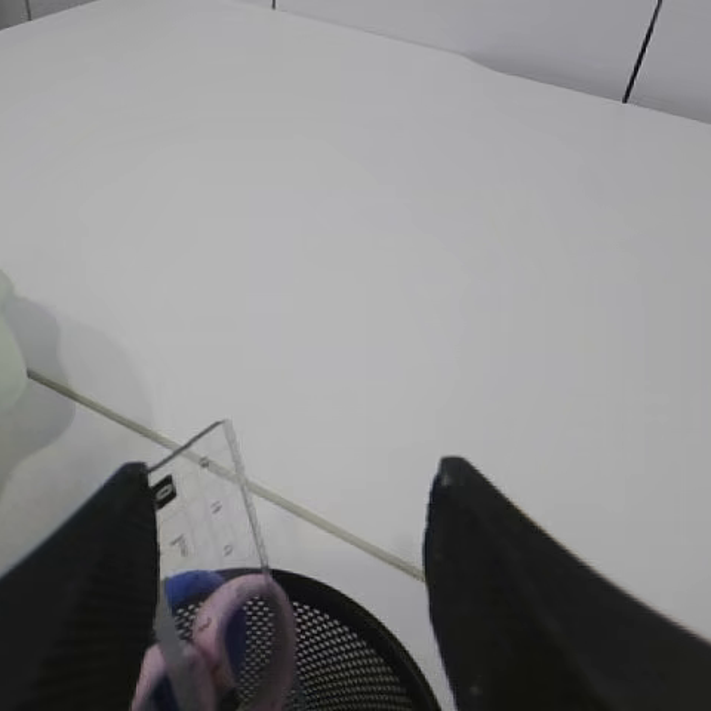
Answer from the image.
### Which ways, and how much each, should the gripper shift so its fingertips land on the pen holder near (x=338, y=652)?
12 mm to the right, then 68 mm down, then 26 mm forward

